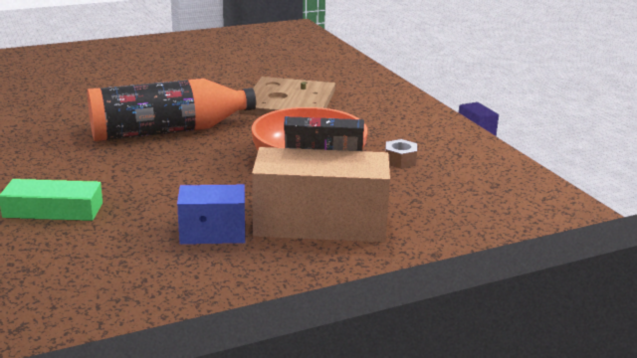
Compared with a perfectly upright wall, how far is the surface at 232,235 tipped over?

0°.

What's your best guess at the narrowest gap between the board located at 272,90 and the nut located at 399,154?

14.0 centimeters.

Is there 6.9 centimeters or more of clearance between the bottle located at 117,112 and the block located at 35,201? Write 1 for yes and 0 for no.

1

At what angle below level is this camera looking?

26°.

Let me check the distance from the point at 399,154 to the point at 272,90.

28.6 centimeters.

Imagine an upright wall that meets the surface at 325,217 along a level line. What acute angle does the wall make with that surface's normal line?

90°.

